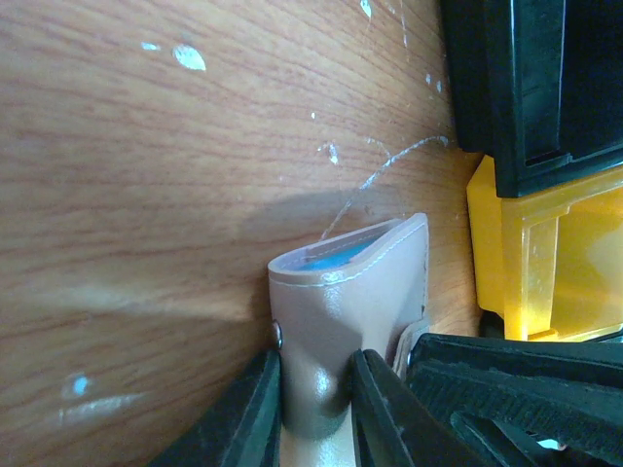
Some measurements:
i need the depth for the point at (x=86, y=238)
[A] 10.7 cm [B] 6.0 cm
Answer: B
please estimate depth for the point at (x=172, y=299)
[A] 2.3 cm [B] 7.4 cm [C] 4.1 cm
Answer: B
Please identify which of the point at (x=462, y=296) and the point at (x=242, y=303) is nearest the camera.
[A] the point at (x=242, y=303) [B] the point at (x=462, y=296)
Answer: A
camera to the point at (x=110, y=250) longer than camera to the point at (x=377, y=190)?
[A] No [B] Yes
Answer: A
How far does the point at (x=124, y=206) lie from the point of view of this shot?
[A] 6.4 cm [B] 3.4 cm
Answer: A
For the log: distance between the point at (x=377, y=190) and the point at (x=86, y=238)?
[A] 4.8 cm [B] 9.4 cm [C] 2.4 cm
Answer: B
